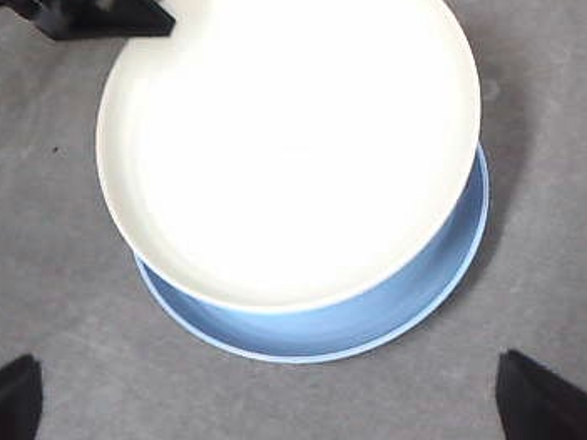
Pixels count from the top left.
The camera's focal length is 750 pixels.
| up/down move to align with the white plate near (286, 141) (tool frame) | down 4.6cm |
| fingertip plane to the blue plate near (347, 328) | 23.7cm |
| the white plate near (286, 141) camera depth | 40.2cm |
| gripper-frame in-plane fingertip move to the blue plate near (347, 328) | right 4.0cm, down 13.4cm |
